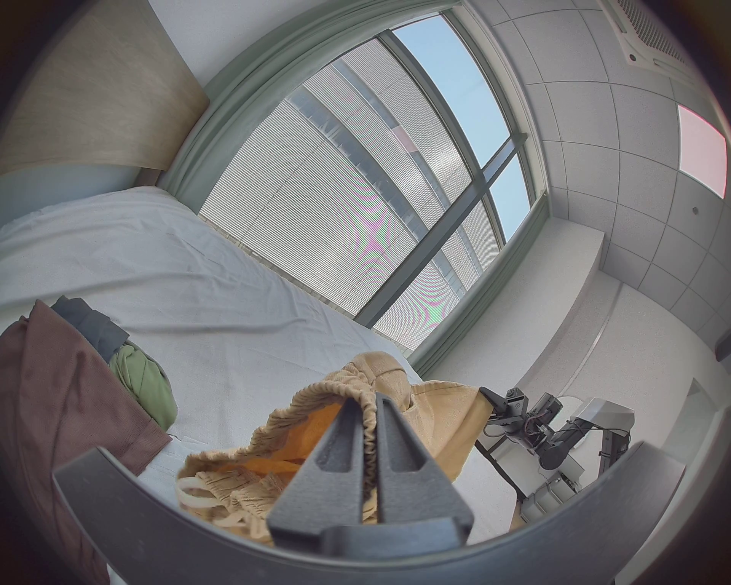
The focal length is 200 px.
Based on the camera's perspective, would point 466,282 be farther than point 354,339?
Yes

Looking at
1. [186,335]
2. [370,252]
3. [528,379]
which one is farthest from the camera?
[528,379]

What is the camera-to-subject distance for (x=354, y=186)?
3.791 feet

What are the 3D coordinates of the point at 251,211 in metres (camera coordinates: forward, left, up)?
(0.965, 0.636, 0.456)

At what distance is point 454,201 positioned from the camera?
61.02 inches

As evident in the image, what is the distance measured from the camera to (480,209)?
1.631m

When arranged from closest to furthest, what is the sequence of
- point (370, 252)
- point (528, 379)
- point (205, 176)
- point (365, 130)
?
point (205, 176), point (365, 130), point (370, 252), point (528, 379)

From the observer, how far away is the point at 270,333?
55.2 cm

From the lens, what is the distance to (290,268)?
120.5 cm

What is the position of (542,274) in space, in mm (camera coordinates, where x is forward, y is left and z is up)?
(1786, -2036, 218)

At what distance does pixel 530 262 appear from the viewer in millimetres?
1939

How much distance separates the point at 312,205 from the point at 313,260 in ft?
1.138

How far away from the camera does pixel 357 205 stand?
1.222 metres

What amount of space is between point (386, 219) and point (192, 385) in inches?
54.24

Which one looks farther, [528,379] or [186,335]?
[528,379]

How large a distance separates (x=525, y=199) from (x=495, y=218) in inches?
33.15

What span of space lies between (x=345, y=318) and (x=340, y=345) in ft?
1.433

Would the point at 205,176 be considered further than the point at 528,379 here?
No

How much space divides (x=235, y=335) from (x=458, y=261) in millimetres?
1832

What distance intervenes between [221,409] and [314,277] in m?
1.097

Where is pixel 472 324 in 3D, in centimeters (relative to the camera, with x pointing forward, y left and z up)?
(202.8, -120.2, -35.3)

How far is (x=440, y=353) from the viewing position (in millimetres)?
1957

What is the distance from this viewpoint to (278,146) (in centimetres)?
87.1
